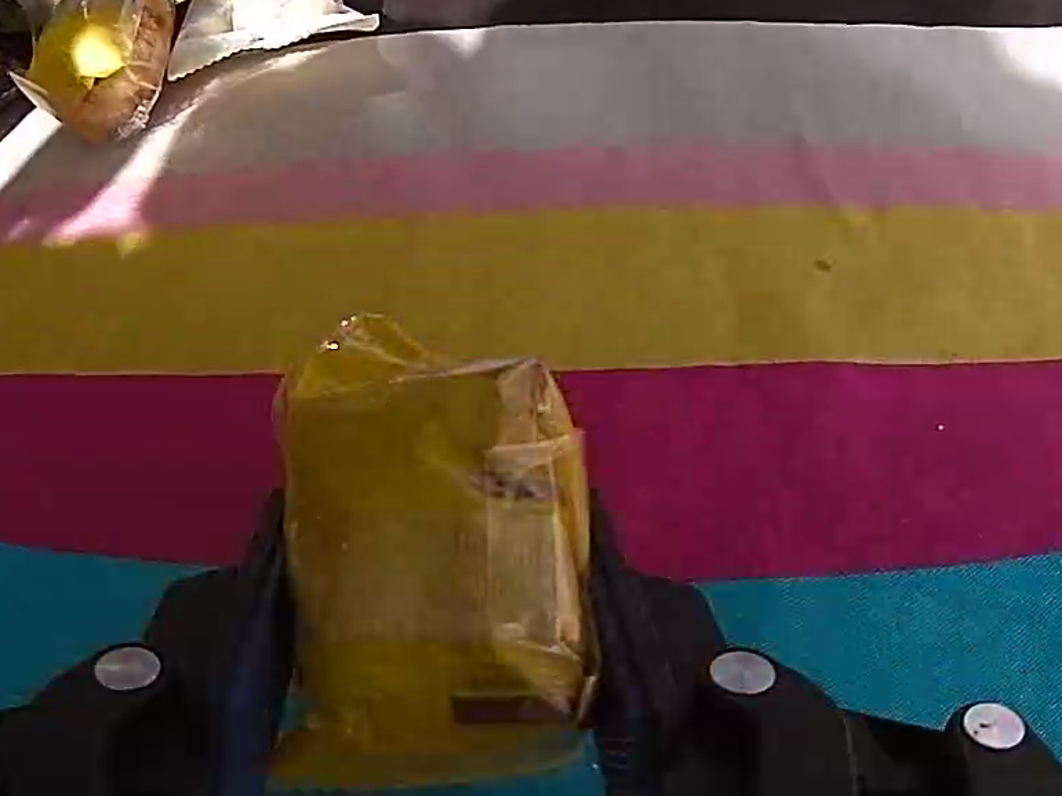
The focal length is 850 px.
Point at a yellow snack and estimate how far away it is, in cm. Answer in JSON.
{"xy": [436, 545], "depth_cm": 9.1}
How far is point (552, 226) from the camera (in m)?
0.189
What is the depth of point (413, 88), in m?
0.233
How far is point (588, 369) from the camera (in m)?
0.161
